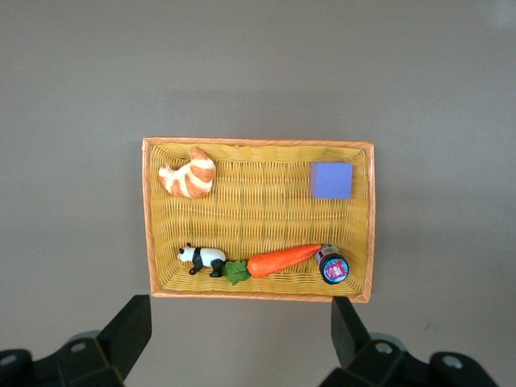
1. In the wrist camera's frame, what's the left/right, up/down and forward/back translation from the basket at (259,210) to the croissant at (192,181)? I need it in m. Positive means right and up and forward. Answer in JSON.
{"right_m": -0.117, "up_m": 0.053, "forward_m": -0.053}
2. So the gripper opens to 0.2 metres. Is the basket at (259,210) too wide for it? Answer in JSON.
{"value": true}
